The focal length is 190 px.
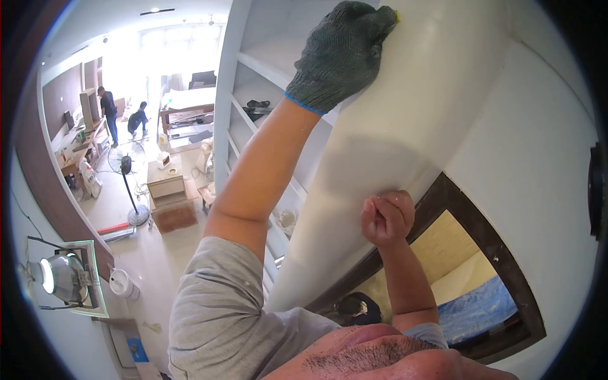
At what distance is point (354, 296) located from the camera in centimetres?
166.4

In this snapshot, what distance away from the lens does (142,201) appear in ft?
6.317

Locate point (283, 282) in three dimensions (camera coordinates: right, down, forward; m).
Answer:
(-0.088, 0.329, 0.647)

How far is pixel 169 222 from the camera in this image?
1.888 meters

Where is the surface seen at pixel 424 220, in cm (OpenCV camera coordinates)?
(38.4, 9.4, 55.2)

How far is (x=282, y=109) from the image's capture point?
229mm

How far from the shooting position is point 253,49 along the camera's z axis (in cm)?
71.1

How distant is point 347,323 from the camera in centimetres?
158.0

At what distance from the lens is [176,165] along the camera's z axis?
1.664 m

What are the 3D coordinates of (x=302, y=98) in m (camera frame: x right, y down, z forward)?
(-0.006, -0.108, 0.207)

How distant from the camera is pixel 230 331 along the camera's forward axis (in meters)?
0.148

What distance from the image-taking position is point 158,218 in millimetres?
1777
